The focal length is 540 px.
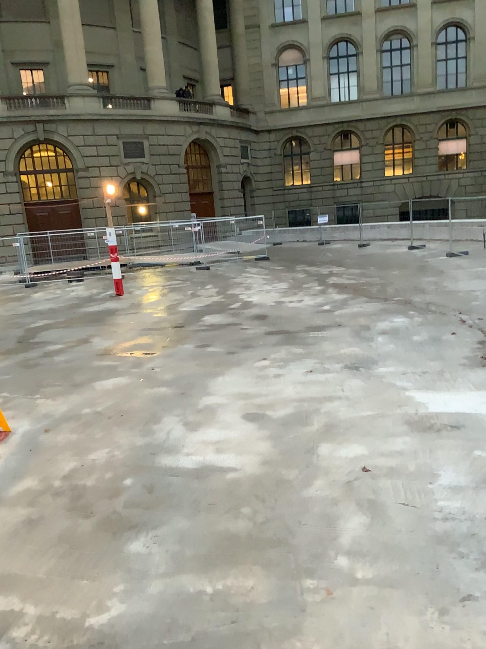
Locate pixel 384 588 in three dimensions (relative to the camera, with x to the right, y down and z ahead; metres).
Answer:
(0.80, 1.52, 3.02)

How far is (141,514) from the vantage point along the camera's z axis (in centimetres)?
394

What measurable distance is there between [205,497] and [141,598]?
1.04 m

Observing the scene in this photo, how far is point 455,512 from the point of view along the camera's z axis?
11.9 ft

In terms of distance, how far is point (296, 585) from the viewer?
123 inches

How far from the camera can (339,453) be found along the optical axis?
4.50 metres

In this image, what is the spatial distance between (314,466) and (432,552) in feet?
4.10

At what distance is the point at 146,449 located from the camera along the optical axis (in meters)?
4.91

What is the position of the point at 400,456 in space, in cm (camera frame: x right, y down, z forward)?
(129, 113, 437)

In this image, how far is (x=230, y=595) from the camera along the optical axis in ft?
10.1

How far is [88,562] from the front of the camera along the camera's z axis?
347 cm

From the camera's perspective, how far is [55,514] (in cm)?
403

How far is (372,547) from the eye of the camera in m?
3.36

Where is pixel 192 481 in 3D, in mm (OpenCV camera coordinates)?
(-397, 1315, 4305)
